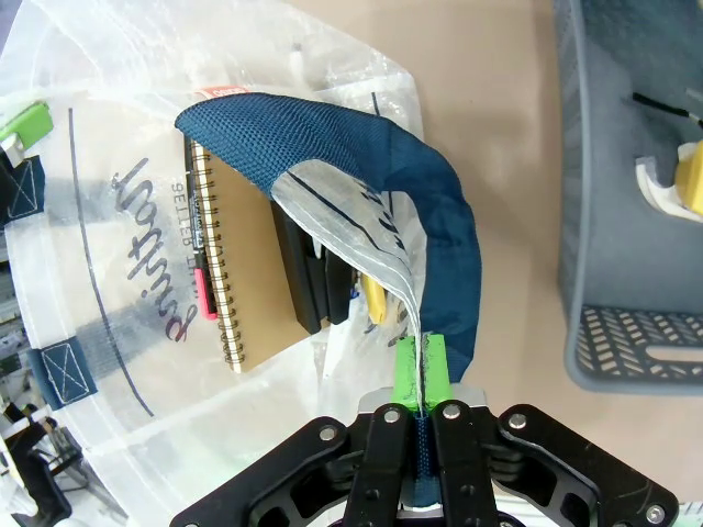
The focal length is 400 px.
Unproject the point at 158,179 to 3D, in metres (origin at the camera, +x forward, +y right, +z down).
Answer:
(0.257, -0.139, -0.066)

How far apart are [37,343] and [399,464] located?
233 millimetres

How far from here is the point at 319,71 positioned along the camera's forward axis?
0.327 meters

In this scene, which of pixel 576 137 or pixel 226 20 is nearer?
pixel 576 137

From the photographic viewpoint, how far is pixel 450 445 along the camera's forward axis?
0.288ft

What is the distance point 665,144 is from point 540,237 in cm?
15.5

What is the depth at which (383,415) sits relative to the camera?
0.333 feet

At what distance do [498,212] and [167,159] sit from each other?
10.62 inches

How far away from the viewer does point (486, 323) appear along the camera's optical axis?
1.151 feet

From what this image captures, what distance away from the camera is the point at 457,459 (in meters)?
0.082

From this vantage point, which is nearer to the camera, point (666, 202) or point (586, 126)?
point (586, 126)

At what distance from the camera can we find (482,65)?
29.5 cm

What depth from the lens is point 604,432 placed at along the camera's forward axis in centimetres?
34.5

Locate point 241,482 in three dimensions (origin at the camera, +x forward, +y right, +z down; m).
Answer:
(0.082, -0.026, 0.050)

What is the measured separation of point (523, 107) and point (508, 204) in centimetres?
8.7

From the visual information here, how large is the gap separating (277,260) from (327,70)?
6.97 inches

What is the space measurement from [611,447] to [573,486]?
38.8 centimetres

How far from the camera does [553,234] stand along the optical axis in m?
0.317

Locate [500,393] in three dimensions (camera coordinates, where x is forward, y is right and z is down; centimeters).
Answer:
(36.3, 14.7, 12.1)

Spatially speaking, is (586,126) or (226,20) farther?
(226,20)

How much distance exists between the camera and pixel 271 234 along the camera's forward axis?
0.289m
